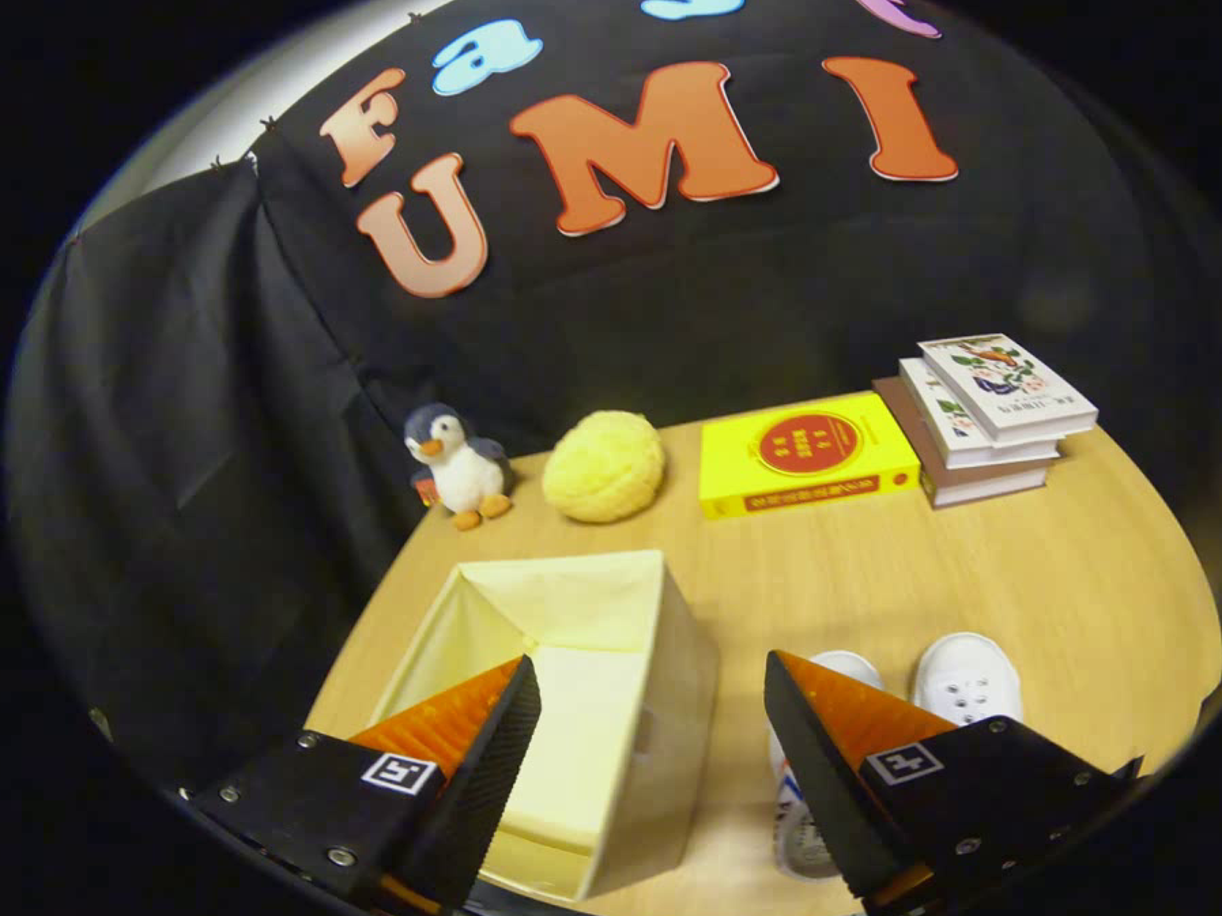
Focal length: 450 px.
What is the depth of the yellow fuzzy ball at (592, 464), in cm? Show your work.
Physical size: about 15.4 cm
Edge pixels: (548, 456), (665, 479)
Size in pixels = sqrt((665 - 548)^2 + (479 - 456)^2) = 119 px
Distance from the camera = focal length * physical size / size in pixels = 450 * 15.4 / 119 = 58.2 cm
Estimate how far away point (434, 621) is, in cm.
31.7
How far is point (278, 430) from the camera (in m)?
0.805
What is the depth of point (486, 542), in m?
0.661
